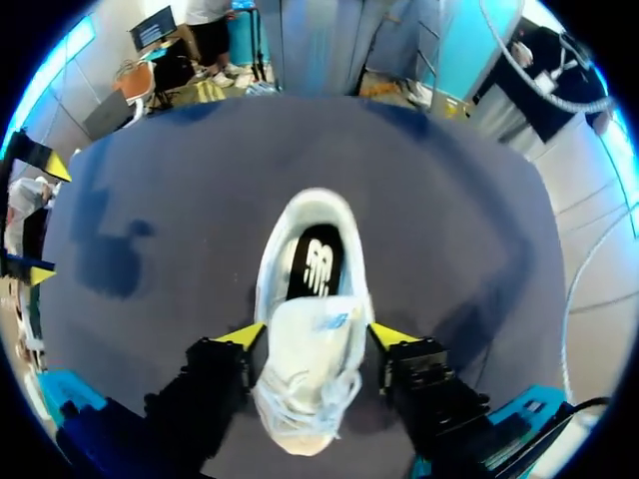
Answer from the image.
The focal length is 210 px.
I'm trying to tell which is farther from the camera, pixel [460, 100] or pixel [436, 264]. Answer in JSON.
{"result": "pixel [460, 100]"}
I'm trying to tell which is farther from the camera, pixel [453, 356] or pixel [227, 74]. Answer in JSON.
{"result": "pixel [227, 74]"}
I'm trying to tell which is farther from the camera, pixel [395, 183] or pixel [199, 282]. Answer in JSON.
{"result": "pixel [395, 183]"}
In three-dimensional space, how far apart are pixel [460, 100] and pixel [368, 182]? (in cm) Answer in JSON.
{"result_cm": 268.4}
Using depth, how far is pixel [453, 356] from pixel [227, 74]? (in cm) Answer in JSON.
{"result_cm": 249.2}
